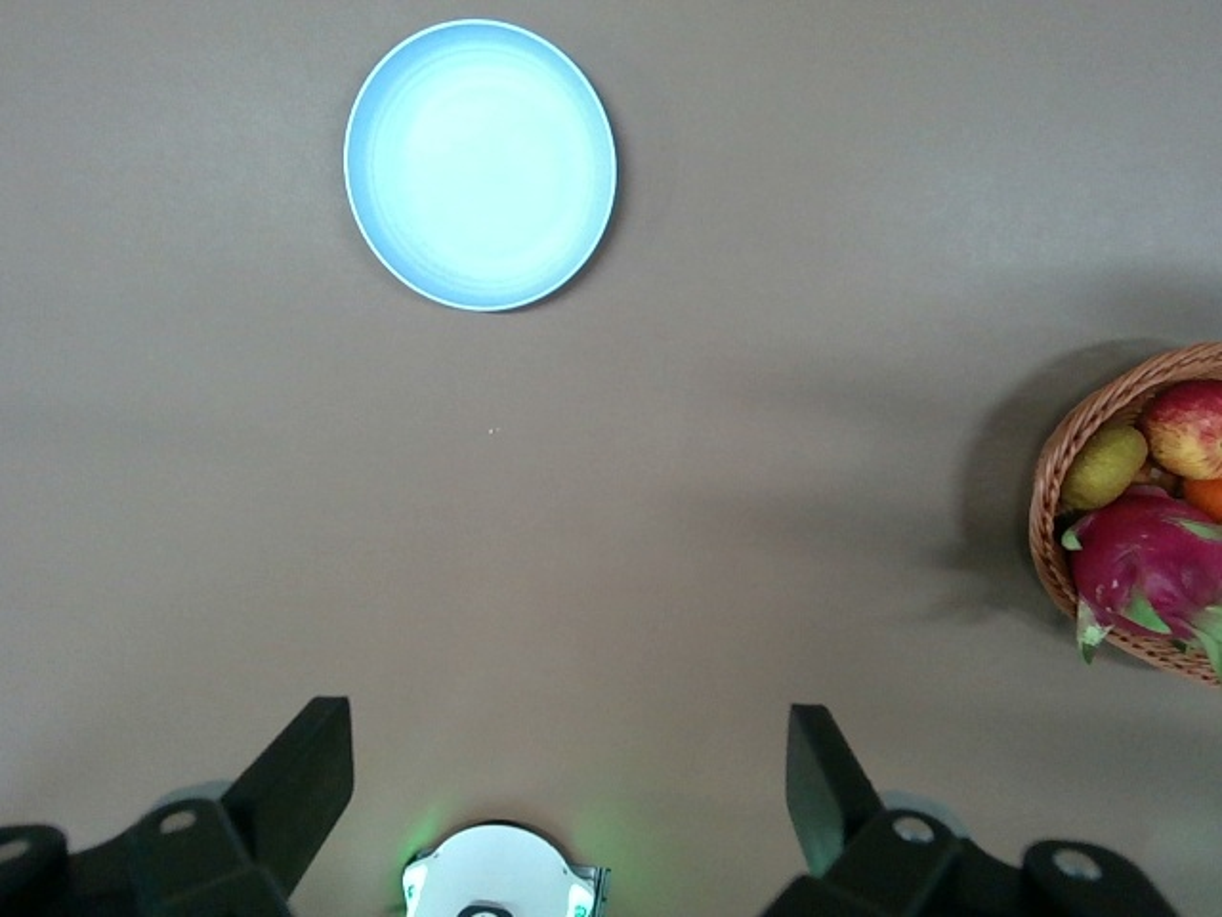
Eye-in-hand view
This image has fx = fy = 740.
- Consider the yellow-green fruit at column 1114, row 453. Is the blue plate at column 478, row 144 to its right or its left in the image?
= left
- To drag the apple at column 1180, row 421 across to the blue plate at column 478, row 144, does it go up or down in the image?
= up
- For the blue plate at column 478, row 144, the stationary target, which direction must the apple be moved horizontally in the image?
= left
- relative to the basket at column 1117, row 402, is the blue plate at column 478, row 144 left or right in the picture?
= left
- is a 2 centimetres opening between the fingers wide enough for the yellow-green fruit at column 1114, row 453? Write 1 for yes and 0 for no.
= 0
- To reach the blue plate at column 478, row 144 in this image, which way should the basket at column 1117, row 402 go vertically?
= up
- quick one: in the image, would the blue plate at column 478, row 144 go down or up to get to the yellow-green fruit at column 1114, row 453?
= down
